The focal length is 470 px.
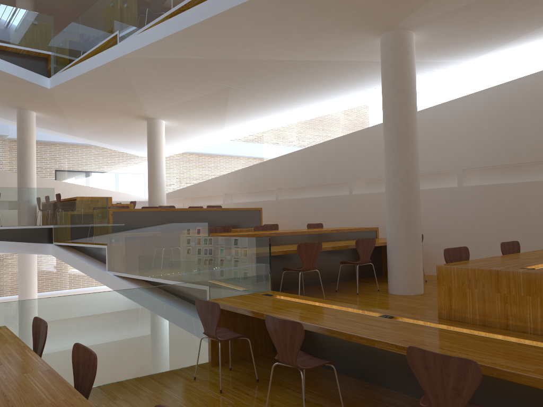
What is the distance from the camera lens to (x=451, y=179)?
24.6 feet

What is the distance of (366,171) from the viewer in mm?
8557

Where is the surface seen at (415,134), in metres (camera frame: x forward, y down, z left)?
(5.81, -0.86, -1.79)

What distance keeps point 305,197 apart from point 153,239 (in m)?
4.03

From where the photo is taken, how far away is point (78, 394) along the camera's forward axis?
2048 mm

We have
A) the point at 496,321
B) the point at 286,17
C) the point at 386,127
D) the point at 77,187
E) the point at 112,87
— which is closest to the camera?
the point at 496,321

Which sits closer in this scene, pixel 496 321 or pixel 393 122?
pixel 496 321

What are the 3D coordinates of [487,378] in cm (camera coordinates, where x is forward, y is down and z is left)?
(304, 113, -139)

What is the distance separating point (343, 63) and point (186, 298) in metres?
4.62

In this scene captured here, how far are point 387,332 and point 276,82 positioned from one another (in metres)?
6.04

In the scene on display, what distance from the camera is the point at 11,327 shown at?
3.54 meters

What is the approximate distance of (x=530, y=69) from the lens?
6.46m

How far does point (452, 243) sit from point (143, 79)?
5.90 m

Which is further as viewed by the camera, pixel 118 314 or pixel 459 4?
pixel 459 4

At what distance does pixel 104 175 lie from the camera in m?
15.0

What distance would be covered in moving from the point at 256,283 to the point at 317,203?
4.97 m

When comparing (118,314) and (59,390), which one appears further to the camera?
(118,314)

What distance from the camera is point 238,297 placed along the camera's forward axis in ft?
14.6

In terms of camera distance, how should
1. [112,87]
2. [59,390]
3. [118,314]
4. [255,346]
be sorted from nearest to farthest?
[59,390], [118,314], [255,346], [112,87]

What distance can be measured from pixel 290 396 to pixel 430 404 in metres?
1.48

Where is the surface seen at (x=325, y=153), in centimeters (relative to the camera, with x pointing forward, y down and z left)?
(938, -99, -107)

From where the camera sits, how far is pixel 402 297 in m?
5.58

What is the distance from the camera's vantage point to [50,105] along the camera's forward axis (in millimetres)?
11049
